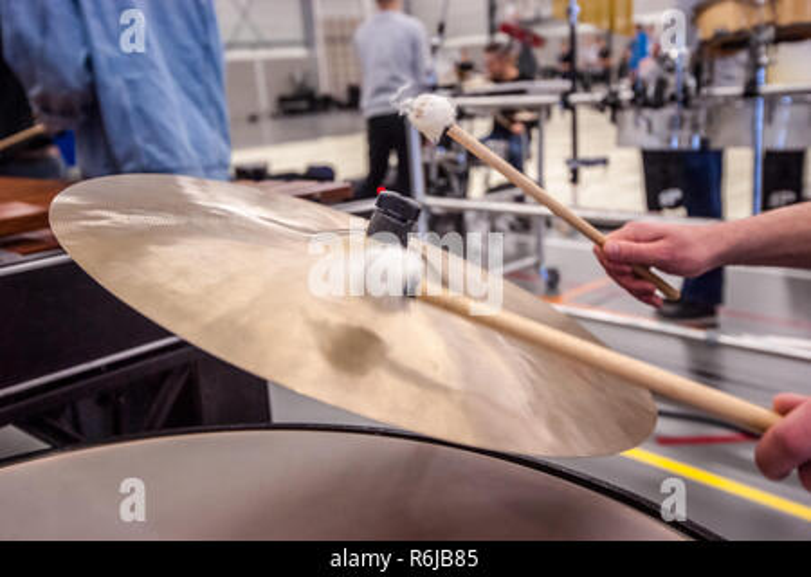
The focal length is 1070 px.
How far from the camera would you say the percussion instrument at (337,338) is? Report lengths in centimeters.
around 70.2 centimeters

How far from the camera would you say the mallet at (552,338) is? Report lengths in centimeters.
around 69.0 centimeters

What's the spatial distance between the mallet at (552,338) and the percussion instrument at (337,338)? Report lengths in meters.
around 0.140 meters

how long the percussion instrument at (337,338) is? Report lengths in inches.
around 16.8 inches

